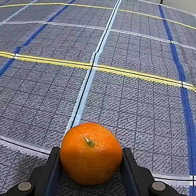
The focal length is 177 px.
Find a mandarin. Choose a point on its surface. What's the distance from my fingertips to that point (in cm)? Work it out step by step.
Where the fingertips would meet: at (91, 156), depth ≈ 12.9 cm
Mandarin: at (91, 165), depth ≈ 9.8 cm
Forward = object depth − fingertip depth = 9.8 − 12.9 = -3.1 cm
Right of the fingertips ≈ 0.0 cm
Down from the fingertips ≈ -0.3 cm
Distance = √(forward² + right² + down²) = √((-3.1)² + 0.0² + (-0.3)²) = 3.1 cm
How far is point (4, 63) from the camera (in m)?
0.20
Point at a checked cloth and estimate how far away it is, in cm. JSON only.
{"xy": [149, 99], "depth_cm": 16.6}
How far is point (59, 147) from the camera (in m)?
0.11
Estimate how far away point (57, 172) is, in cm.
9.6
